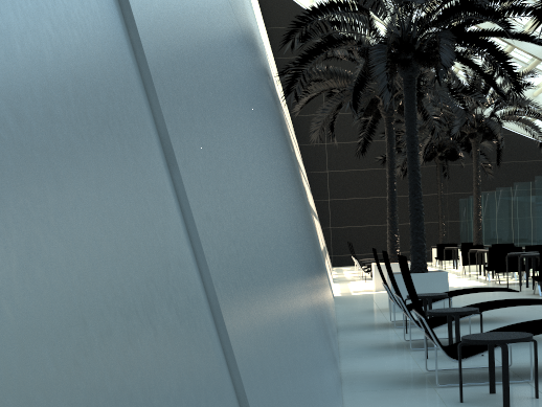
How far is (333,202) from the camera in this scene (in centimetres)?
4091

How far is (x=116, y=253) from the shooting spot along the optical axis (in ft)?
4.12

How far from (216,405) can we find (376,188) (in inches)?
1554

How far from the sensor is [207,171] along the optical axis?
97.0 inches

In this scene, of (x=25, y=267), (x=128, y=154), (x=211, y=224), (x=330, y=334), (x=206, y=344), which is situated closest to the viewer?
(x=25, y=267)

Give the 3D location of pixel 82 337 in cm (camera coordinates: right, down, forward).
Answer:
(-20, 14, 98)

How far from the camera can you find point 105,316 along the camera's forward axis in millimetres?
1096

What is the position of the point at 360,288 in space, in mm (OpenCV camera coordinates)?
(2291, 2166, 23366)

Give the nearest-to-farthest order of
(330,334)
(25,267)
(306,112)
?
(25,267) → (330,334) → (306,112)

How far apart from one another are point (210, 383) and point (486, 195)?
3170 centimetres

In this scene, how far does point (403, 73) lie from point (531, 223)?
39.4ft

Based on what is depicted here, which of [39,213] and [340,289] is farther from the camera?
[340,289]

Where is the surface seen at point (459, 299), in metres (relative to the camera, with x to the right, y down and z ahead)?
(3.68, 1.86, 17.57)

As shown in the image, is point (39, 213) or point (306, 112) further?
point (306, 112)

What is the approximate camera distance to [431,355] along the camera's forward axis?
9.80m

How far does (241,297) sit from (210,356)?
0.62m

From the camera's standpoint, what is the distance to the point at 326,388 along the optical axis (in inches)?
212

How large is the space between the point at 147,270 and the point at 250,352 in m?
0.85

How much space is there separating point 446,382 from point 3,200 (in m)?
7.46

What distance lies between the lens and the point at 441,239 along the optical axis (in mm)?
37420

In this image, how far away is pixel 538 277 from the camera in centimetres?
1790

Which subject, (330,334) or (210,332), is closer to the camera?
(210,332)

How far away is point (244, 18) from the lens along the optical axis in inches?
419
